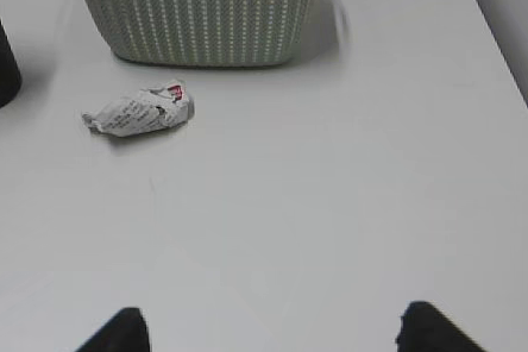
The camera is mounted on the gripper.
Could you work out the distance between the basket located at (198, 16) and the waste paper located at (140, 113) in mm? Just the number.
92
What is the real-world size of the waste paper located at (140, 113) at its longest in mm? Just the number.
84
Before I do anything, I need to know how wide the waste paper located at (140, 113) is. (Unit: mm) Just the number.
33
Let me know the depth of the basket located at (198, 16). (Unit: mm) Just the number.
464
